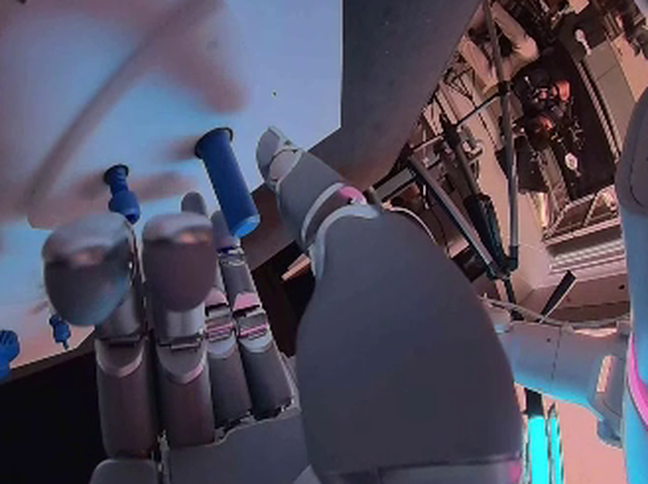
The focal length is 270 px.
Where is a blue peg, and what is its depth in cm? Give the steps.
Pixel: (229, 180)
Endpoints: (209, 132), (244, 234)
Span in the image = √((244 - 209)² + (234 - 132)²) = 108 px
Actual span ≈ 4.6 cm
Distance = focal length · actual span / span in the image = 270 · 4.6 / 108 = 11.5 cm
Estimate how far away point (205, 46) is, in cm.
8.1
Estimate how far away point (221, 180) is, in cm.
12.1
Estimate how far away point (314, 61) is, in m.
0.13
